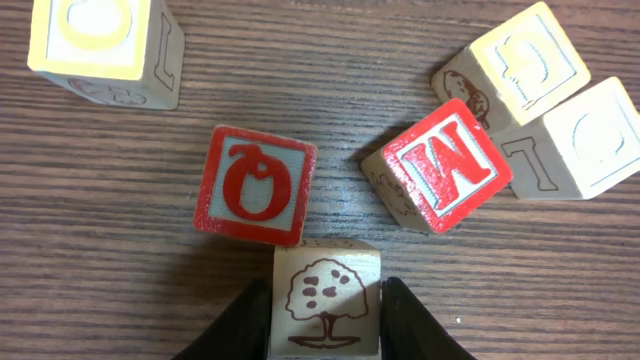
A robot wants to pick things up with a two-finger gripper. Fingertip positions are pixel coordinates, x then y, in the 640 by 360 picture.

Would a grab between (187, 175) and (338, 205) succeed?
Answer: Yes

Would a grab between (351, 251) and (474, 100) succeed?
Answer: No

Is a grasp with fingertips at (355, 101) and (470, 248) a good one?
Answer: Yes

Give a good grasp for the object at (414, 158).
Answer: [[354, 93], [475, 252]]

